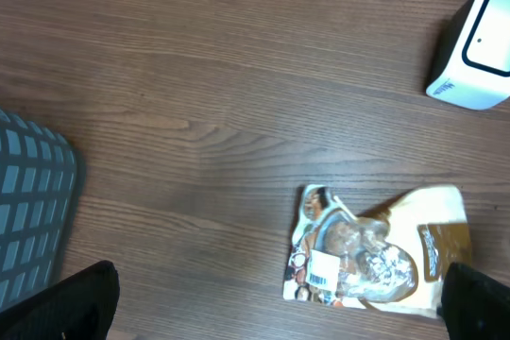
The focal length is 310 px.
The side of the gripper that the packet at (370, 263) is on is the right.
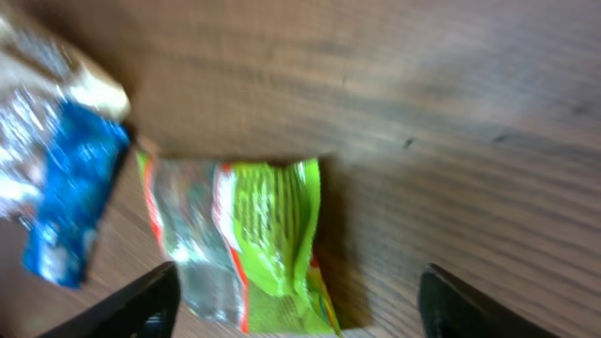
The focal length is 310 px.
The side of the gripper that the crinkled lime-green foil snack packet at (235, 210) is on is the left.
